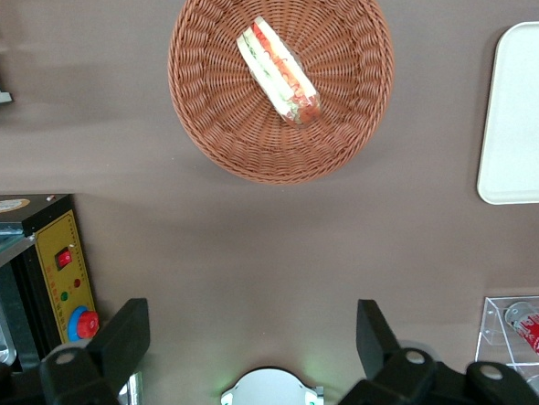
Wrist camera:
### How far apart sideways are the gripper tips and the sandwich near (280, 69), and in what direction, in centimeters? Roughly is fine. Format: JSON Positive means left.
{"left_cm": -1}

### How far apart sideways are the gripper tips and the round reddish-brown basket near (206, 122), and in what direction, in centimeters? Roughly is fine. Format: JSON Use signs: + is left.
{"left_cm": 9}

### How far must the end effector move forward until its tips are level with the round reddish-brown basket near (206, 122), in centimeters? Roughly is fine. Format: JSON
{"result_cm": 36}

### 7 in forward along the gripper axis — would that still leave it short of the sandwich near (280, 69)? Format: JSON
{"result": true}

